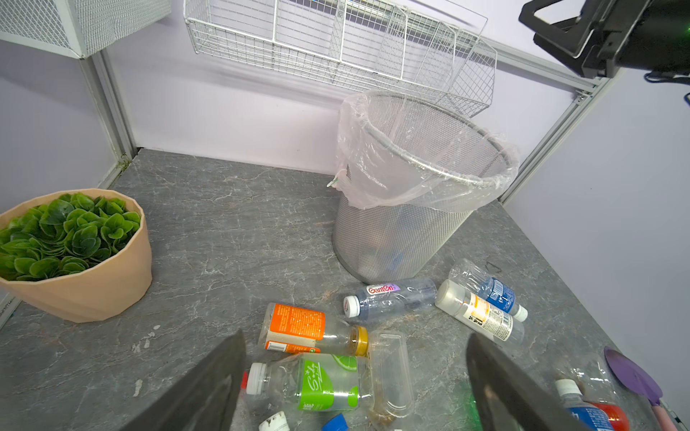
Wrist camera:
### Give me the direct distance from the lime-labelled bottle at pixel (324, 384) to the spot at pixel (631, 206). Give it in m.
About 0.856 metres, straight-line.

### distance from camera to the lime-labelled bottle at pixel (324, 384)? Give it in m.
The camera is 0.305 metres from the lime-labelled bottle at pixel (324, 384).

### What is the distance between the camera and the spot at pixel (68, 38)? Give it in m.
It's about 0.233 metres away.

